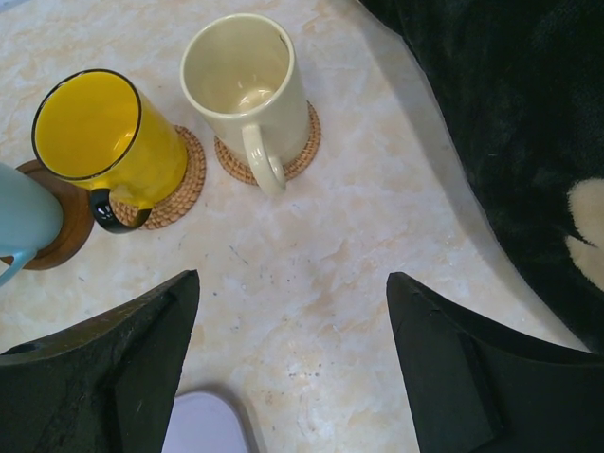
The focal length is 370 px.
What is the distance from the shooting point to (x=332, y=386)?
291mm

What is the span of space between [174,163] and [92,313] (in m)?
0.16

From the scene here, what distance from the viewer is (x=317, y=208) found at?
0.32 m

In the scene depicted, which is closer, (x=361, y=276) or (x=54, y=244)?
(x=361, y=276)

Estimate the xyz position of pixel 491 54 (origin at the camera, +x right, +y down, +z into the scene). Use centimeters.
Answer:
(10.8, -9.8, 21.0)

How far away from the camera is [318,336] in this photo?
300 millimetres

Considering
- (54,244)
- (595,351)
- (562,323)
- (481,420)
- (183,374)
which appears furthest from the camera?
(54,244)

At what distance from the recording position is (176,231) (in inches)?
13.31

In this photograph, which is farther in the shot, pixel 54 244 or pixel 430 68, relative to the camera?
pixel 54 244

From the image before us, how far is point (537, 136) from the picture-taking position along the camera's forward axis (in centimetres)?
20.0

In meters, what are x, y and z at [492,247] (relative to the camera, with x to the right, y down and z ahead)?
(0.153, 0.017, 0.296)

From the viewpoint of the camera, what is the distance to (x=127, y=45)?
15.48 inches

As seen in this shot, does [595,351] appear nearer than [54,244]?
Yes

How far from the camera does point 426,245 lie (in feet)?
1.00

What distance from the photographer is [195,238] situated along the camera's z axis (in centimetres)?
33.4

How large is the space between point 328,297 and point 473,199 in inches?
5.69

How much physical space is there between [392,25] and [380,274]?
217mm

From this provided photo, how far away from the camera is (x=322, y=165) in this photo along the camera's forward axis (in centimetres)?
33.2

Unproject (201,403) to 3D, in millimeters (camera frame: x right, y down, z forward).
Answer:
(-81, 143, 298)

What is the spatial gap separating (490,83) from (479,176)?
66 mm

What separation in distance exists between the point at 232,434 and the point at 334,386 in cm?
8.9

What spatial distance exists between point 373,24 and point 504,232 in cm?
23.5

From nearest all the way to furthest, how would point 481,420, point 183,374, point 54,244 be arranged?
point 481,420 → point 183,374 → point 54,244
